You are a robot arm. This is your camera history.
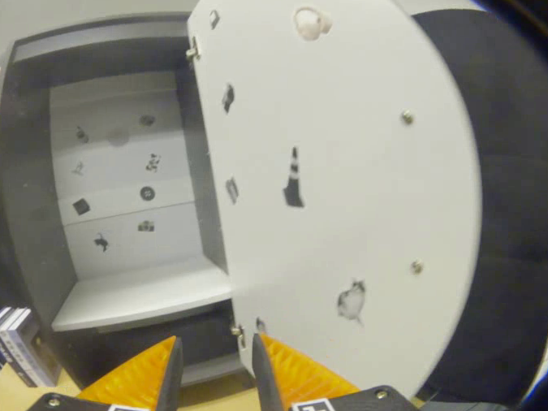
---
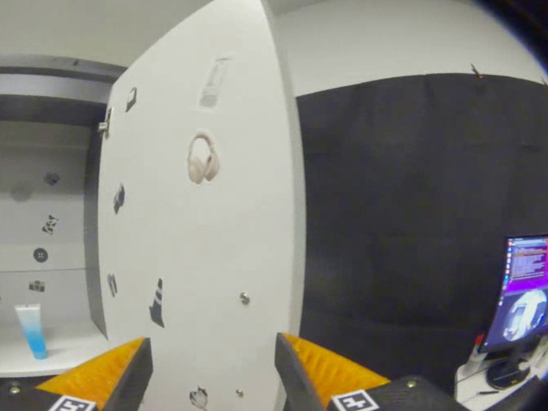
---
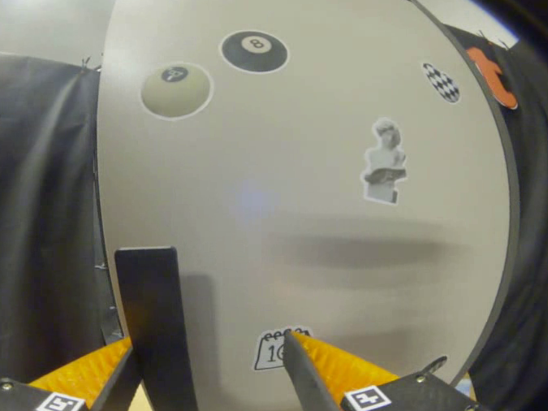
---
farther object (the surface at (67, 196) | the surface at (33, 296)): the surface at (67, 196)
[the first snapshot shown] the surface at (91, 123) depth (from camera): 53.8 cm
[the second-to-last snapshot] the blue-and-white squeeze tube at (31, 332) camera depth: 26.0 cm
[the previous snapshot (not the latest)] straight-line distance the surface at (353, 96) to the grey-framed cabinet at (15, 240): 122.4 cm
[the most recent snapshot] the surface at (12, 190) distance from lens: 40.9 cm
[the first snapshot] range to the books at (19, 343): 31.5 cm
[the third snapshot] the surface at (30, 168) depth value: 47.0 cm
